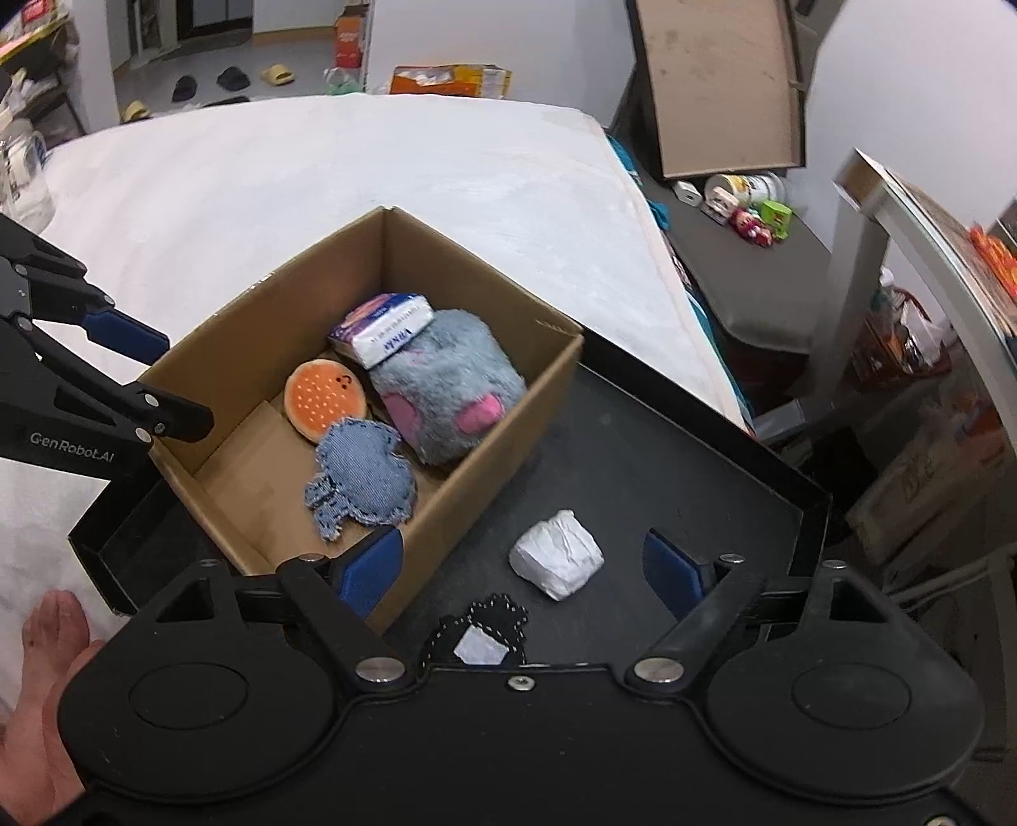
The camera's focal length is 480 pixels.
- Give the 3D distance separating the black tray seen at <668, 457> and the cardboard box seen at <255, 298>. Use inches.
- 11.6 in
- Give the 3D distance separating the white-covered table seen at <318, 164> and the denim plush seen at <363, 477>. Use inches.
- 16.1 in
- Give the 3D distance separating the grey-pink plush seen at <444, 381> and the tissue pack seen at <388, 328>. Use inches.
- 2.0 in
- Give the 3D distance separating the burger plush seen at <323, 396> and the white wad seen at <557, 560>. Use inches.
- 6.6 in
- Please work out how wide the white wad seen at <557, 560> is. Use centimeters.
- 4.6 cm
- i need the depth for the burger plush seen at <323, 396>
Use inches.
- 10.4 in
